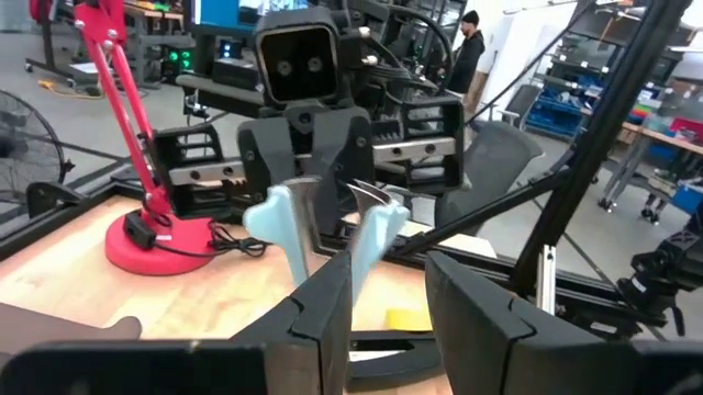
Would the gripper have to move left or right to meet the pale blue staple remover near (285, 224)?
left
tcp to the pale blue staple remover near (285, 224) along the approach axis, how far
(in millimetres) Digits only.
28
